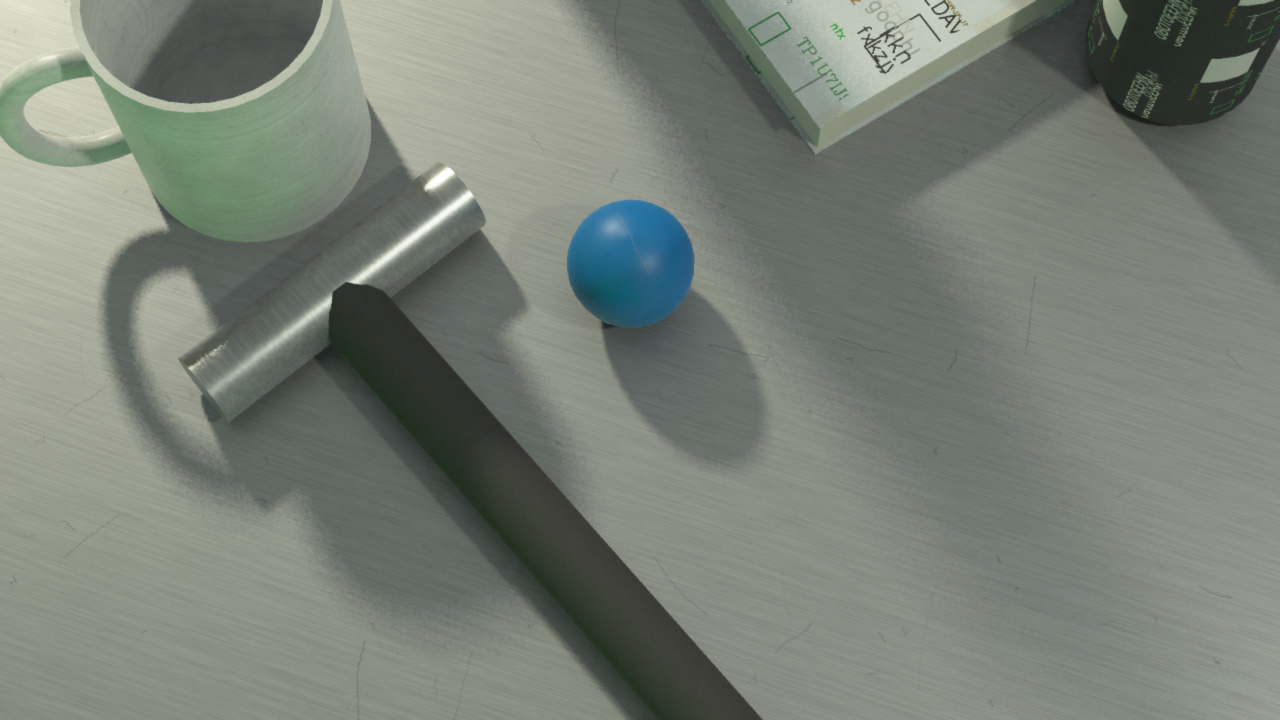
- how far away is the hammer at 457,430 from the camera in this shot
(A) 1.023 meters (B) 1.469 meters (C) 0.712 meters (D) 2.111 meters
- C
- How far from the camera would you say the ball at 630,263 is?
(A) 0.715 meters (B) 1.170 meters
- A
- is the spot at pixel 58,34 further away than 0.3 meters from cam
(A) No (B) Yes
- B
